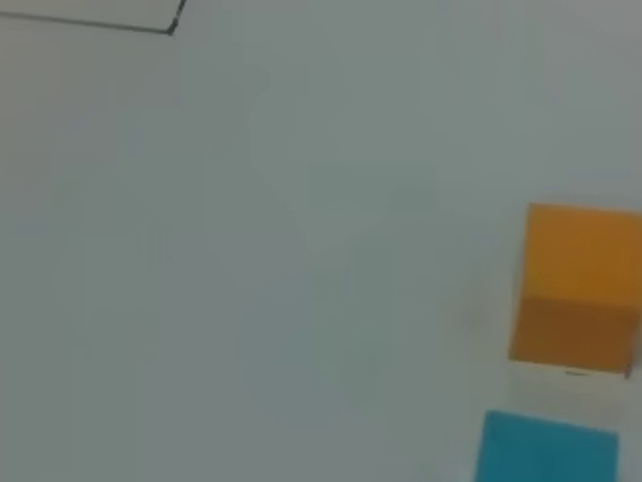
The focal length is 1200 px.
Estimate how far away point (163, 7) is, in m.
0.53
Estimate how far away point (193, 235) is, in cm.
45.7
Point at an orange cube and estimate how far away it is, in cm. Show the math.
Position in the image: (582, 300)
Opposite edges: (573, 365), (592, 210)
Span in pixels = √((592 − 573)² + (365 − 210)²) = 156 px
Physical span ≈ 5.4 cm
Depth = focal length × physical span / span in pixels = 1200 × 5.4 / 156 = 41.5 cm
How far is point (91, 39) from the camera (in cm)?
52.0
